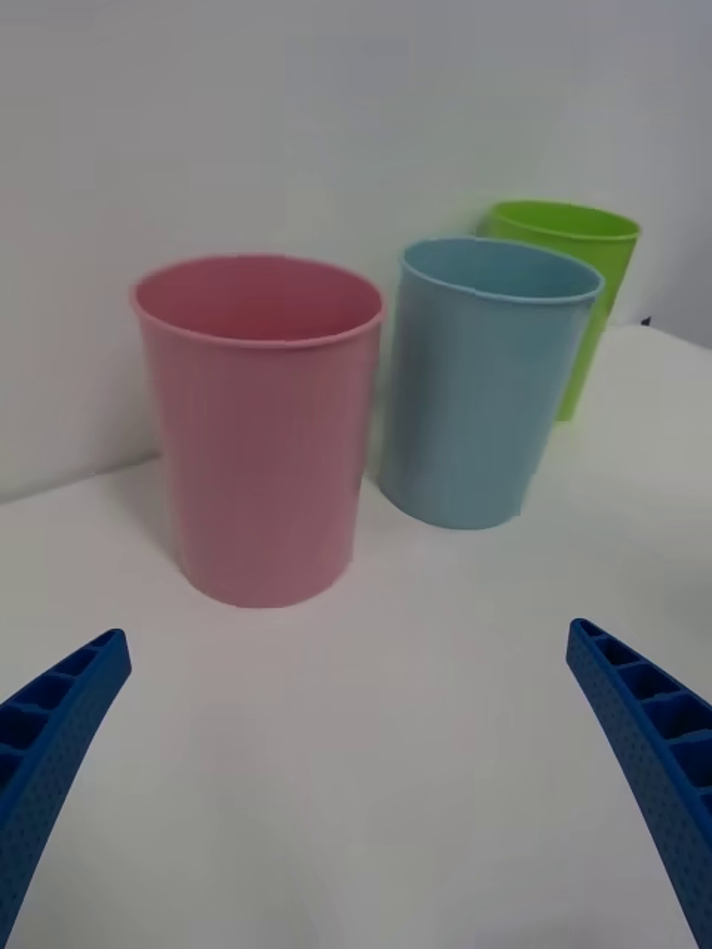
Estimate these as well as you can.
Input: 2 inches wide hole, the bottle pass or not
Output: Not in the image.
Input: Find the light blue bin. Give the pixel, then the depth in inches.
Output: [481, 378], 18.0 inches
Input: Judging by the image, how wide do you think the pink bin located at [266, 432] is?
Output: Approx. 5.6 inches.
